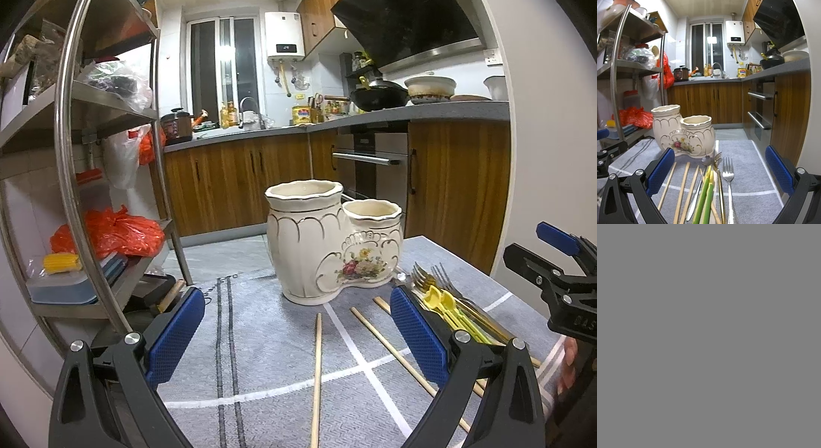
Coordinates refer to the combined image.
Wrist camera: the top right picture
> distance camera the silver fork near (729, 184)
18.2 cm
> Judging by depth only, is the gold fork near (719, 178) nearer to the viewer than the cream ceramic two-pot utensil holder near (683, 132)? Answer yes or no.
yes
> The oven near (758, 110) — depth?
92.7 cm
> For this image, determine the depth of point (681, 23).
184.6 cm
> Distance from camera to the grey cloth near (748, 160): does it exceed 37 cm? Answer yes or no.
no
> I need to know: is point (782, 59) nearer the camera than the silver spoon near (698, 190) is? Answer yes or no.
no
